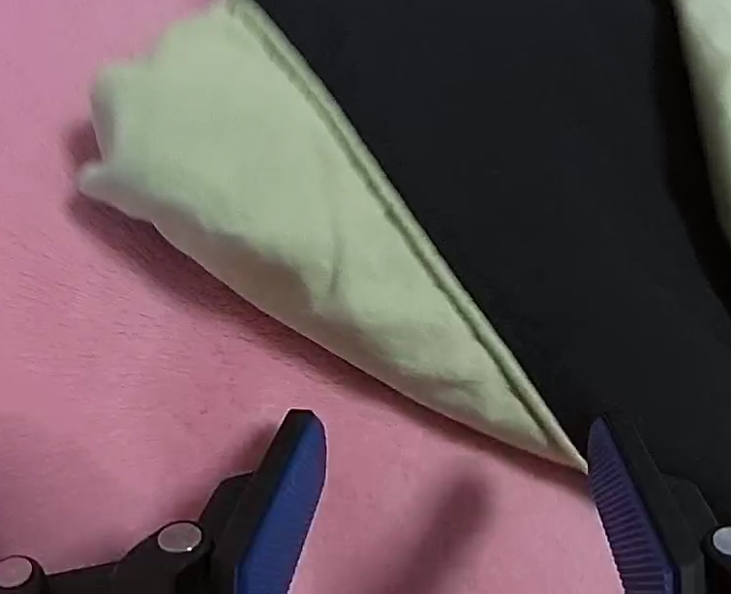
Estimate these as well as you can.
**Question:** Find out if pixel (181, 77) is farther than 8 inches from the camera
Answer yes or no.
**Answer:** No.

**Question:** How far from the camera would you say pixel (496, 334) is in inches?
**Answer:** Roughly 5.3 inches.

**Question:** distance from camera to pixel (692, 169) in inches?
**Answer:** Roughly 7.8 inches.

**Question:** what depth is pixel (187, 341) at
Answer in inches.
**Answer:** Roughly 4.6 inches.

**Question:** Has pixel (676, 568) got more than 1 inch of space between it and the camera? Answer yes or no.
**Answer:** Yes.

